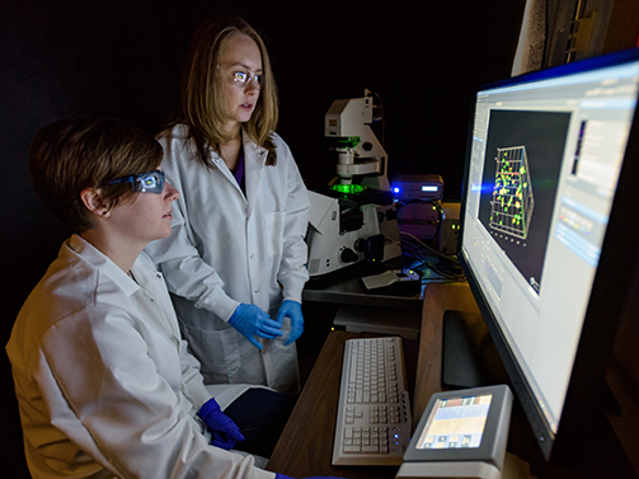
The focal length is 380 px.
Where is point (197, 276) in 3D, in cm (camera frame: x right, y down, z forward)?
(-45, 14, 137)

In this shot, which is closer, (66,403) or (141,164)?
(66,403)

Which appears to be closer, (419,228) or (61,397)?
(61,397)

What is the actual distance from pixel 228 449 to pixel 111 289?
23.3 inches

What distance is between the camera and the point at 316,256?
1.68 m

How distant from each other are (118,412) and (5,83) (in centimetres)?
146

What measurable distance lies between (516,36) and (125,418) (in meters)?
1.91

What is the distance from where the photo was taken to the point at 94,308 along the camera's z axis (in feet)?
2.56

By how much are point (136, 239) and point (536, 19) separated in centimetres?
154

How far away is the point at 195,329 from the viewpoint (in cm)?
153

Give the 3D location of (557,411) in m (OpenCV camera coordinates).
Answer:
(0.32, 0.23, 0.52)

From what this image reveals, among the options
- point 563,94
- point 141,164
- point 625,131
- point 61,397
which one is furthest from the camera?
point 141,164

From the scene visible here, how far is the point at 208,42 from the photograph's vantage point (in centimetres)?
126

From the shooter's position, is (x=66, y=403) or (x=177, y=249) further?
(x=177, y=249)

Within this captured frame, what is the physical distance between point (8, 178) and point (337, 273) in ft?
4.61

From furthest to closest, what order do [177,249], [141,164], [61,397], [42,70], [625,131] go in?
[42,70] > [177,249] > [141,164] > [61,397] > [625,131]

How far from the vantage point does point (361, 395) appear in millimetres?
946

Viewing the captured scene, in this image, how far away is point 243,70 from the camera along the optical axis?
1324mm

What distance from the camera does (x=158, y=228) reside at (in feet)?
3.30

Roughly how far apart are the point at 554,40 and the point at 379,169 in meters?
0.88

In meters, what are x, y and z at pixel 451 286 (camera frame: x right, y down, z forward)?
(0.45, 0.16, 1.32)

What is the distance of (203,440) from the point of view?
2.78ft

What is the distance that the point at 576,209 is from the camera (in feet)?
1.58
